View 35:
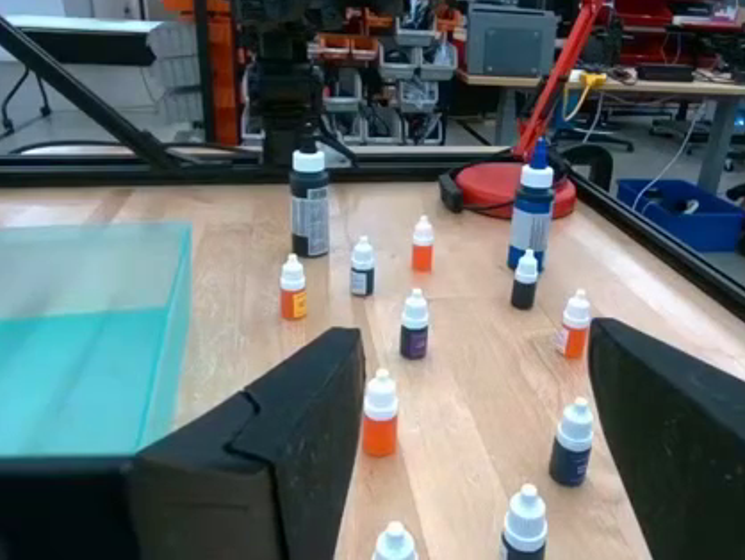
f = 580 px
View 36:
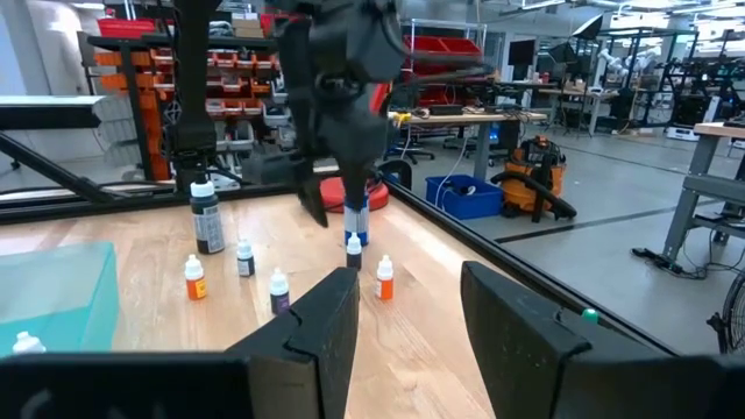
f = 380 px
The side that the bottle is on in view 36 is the left.
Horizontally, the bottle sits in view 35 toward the right.
